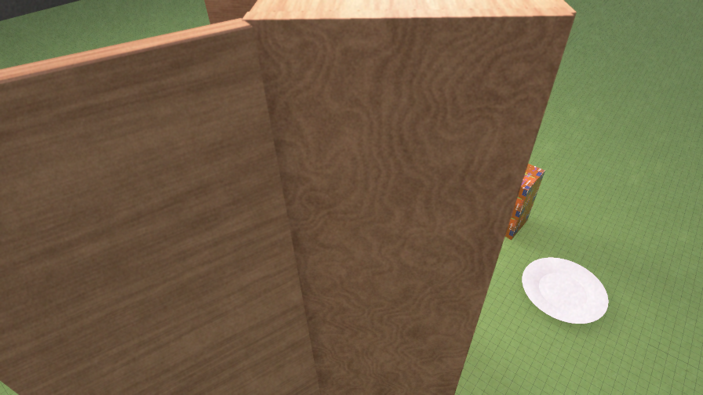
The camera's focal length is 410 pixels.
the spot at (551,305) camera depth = 35.3 inches
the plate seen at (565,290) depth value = 36.5 inches
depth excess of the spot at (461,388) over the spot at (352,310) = 16.2 inches
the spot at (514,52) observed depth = 8.1 inches
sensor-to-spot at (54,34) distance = 90.0 inches
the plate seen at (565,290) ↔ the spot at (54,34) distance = 108.7 inches
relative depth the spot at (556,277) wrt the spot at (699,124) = -18.5 inches
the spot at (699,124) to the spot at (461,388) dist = 52.6 inches
